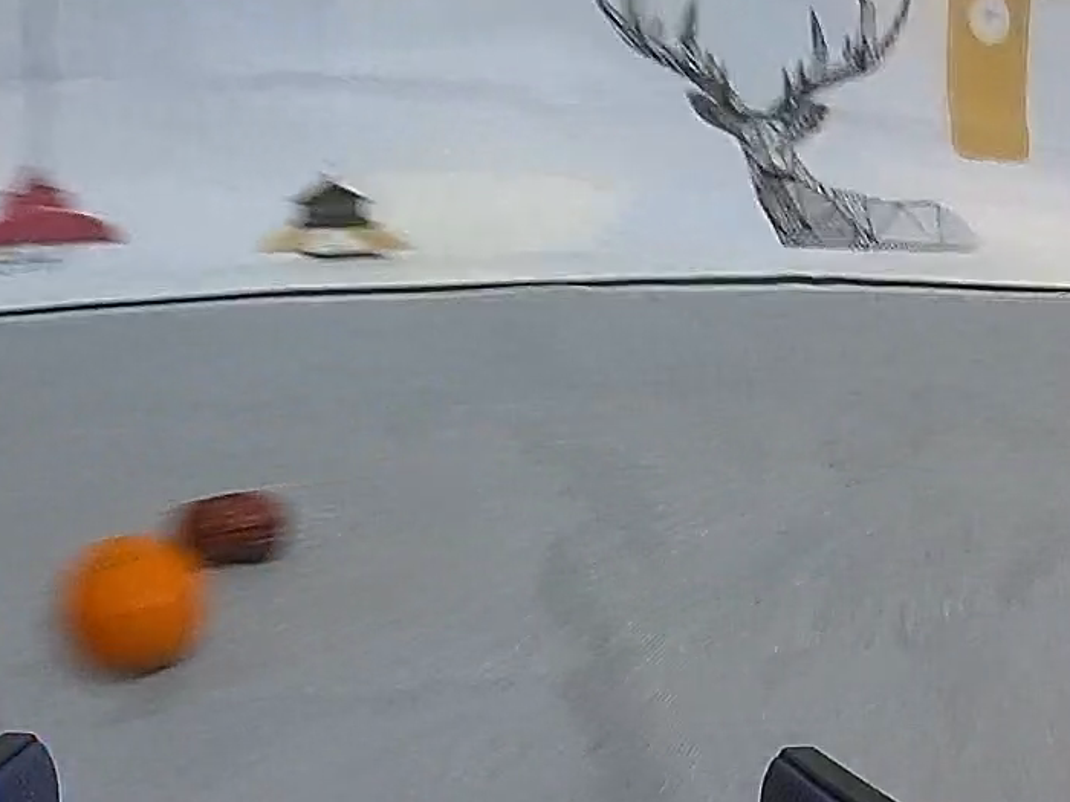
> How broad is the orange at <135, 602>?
3.7 centimeters.
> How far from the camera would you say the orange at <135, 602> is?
28.5 centimeters.
